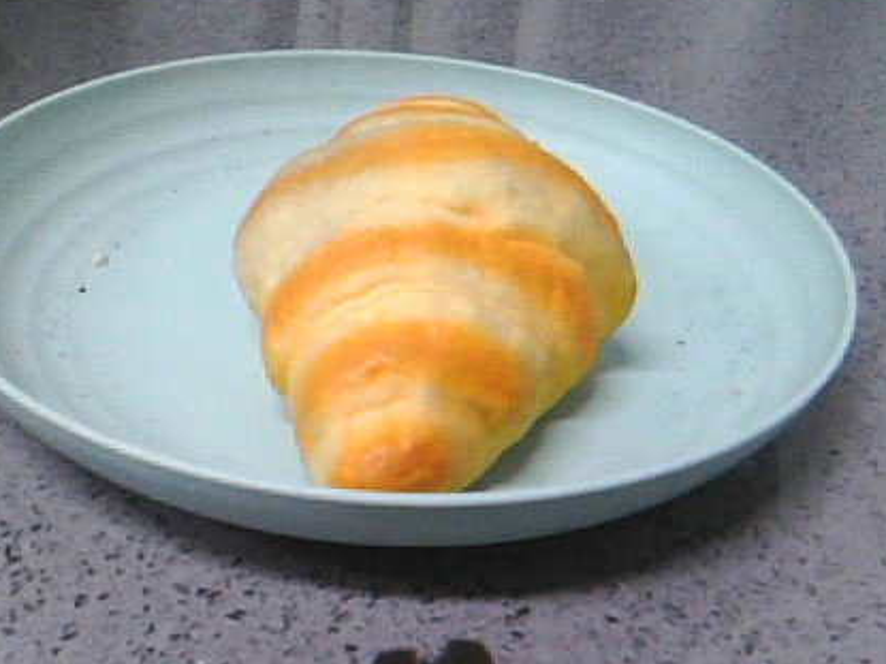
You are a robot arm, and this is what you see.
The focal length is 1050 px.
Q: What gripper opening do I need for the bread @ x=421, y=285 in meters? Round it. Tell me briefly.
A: Close to 0.07 m.
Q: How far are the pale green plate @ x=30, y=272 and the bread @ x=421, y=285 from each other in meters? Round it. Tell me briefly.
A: 0.10 m or so.
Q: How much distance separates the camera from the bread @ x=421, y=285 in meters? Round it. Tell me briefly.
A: The camera is 0.19 m from the bread @ x=421, y=285.
